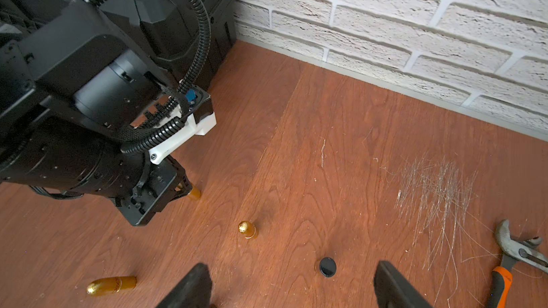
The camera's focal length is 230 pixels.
Operator: Distance of the pliers from the gripper fingertips, in inches? Roughly is fine. Return JSON.
Robot: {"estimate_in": 16}
